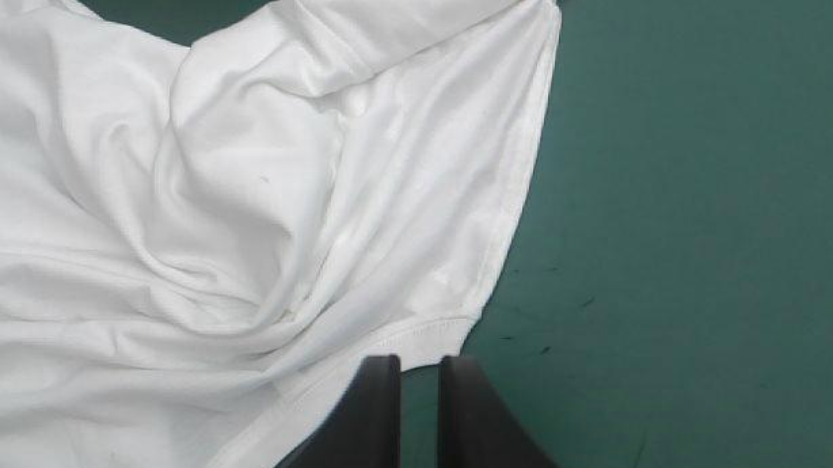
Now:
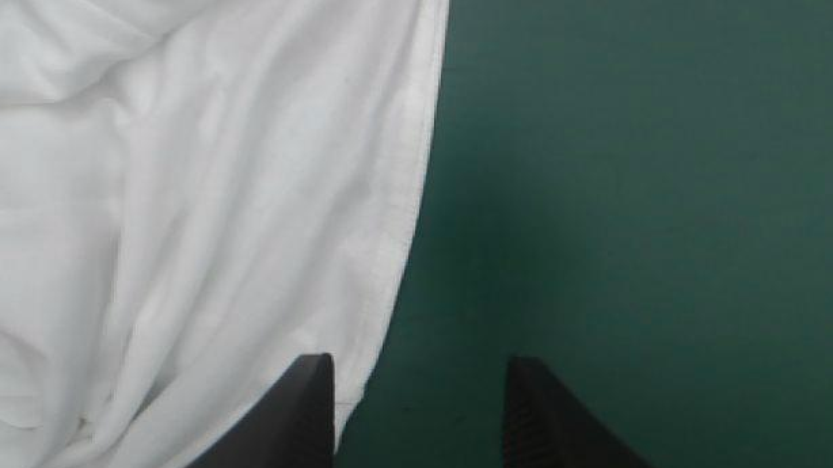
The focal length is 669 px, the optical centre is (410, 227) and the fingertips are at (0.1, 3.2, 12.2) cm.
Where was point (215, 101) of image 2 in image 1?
[397, 119]
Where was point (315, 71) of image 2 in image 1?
[464, 104]
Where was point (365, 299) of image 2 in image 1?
[486, 249]
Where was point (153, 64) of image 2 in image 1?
[366, 90]
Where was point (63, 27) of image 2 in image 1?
[328, 53]
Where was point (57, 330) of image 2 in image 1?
[300, 223]
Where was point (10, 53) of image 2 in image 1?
[296, 62]
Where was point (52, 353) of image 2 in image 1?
[295, 234]
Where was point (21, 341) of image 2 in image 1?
[278, 223]
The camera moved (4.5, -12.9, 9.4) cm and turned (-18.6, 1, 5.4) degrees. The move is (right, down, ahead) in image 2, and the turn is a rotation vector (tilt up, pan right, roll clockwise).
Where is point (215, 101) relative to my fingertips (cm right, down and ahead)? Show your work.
In image 1: (397, 119)
Lens distortion: small
Corrected for the turn = (397, 119) rotated by (18.6, -1, -5.4) degrees = (361, -122)
Parallax in y = -122 - 101 = -223 px
Pixels from centre = -122 - 227 = -349 px
Depth = (focal length * move down - pixels from centre * move ahead) / parallax = (669 * (-12.9) - (-349) * 9.4) / (-223) = (-8630.1 - (-3280.6)) / (-223) = -5349.5 / (-223) = 24.0 cm
Right of the camera = (x - centre x) * depth / focal length = (215 - 410) * 24.0 / 669 = -7.0 cm
Down from the camera = (y - centre y) * depth / focal length = (101 - 227) * 24.0 / 669 = -4.5 cm
Offset = (right, down, depth) - fingertips = (-7.0, -4.5, 24.0) - (0.1, 3.2, 12.2) = (-7.1, -7.7, 11.8) cm
Would closing now pinch that exact spot? no
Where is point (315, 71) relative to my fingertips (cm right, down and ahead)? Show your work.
In image 1: (464, 104)
Lens distortion: small
Corrected for the turn = (464, 104) rotated by (18.6, -1, -5.4) degrees = (434, -148)
Parallax in y = -148 - 71 = -219 px
Pixels from centre = -148 - 227 = -375 px
Depth = (focal length * move down - pixels from centre * move ahead) / parallax = (669 * (-12.9) - (-375) * 9.4) / (-219) = (-8630.1 - (-3525)) / (-219) = -5105.1 / (-219) = 23.3 cm
Right of the camera = (x - centre x) * depth / focal length = (315 - 410) * 23.3 / 669 = -3.3 cm
Down from the camera = (y - centre y) * depth / focal length = (71 - 227) * 23.3 / 669 = -5.4 cm
Offset = (right, down, depth) - fingertips = (-3.3, -5.4, 23.3) - (0.1, 3.2, 12.2) = (-3.4, -8.6, 11.1) cm
Would closing now pinch that exact spot? no
